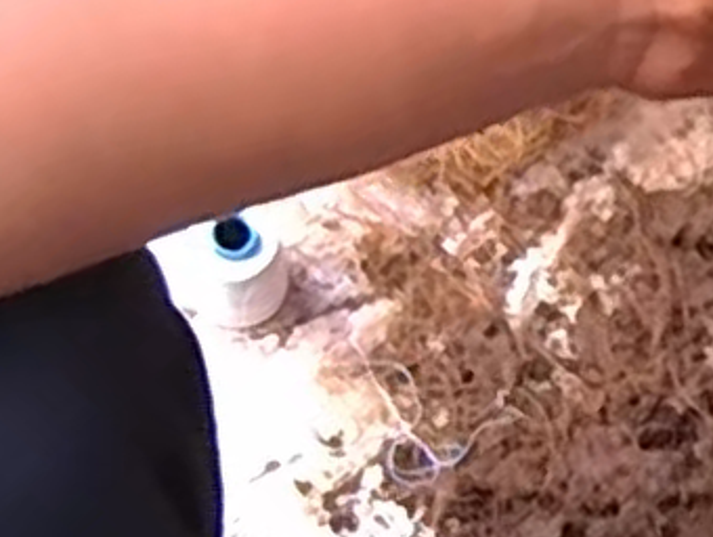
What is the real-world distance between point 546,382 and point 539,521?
0.088 meters

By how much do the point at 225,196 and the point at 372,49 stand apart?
2.04 inches

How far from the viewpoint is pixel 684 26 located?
30.8 cm

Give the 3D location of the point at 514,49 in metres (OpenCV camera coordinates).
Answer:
(0.038, -0.053, 0.306)

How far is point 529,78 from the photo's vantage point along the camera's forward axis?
0.315 metres

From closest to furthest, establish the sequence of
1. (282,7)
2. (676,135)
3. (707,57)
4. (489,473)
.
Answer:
1. (282,7)
2. (707,57)
3. (489,473)
4. (676,135)

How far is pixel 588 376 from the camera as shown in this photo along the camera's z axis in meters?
0.753

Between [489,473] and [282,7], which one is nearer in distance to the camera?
[282,7]

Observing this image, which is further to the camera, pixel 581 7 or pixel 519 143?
pixel 519 143

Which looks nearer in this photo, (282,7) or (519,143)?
(282,7)

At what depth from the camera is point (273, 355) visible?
0.769m

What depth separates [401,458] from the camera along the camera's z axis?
741mm

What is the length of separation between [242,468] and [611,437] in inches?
8.42

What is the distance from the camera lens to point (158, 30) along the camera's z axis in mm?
275

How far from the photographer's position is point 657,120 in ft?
2.613

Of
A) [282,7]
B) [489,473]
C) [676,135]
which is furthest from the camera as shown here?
[676,135]

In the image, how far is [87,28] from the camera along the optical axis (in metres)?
0.270

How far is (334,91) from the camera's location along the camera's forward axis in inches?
11.59

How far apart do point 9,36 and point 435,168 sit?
536mm

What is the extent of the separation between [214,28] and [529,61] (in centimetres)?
7.9

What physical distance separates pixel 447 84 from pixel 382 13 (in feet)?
0.090

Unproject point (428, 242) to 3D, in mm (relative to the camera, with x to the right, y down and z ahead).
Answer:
(45, -16, 784)

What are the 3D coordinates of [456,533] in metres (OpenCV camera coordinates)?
(0.057, 0.152, 0.727)
